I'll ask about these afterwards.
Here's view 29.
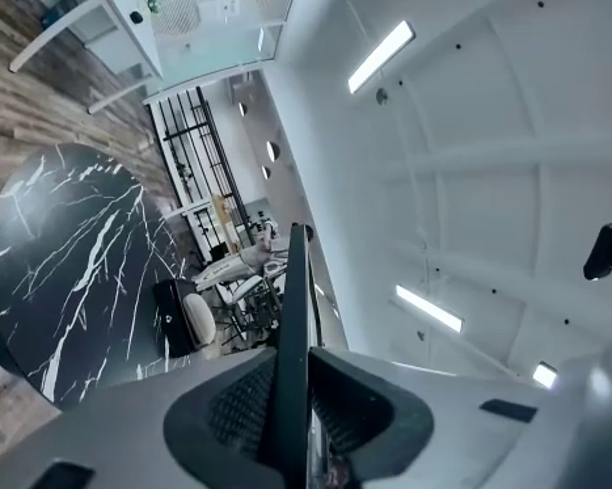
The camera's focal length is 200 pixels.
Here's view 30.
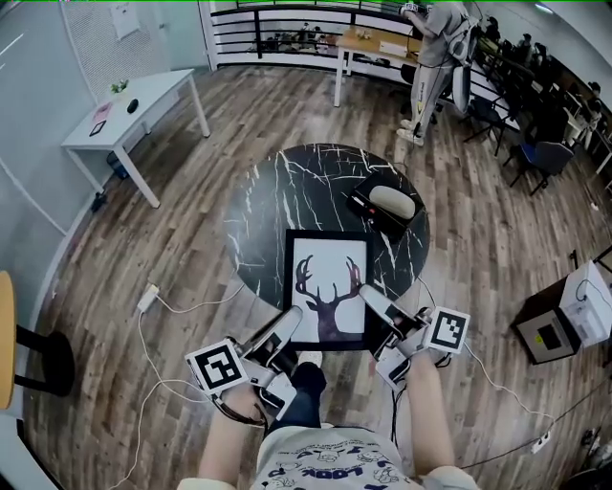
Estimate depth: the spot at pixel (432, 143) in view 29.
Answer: 8.2 feet
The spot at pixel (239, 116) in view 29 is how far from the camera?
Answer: 23.4 feet
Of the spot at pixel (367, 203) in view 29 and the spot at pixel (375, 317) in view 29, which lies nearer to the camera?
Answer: The spot at pixel (367, 203) in view 29
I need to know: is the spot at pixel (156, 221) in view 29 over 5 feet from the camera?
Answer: No
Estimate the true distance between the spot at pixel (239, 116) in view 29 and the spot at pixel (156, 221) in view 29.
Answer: 28.0 feet
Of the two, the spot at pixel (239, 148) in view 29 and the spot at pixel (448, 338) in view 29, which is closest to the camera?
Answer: The spot at pixel (448, 338) in view 29
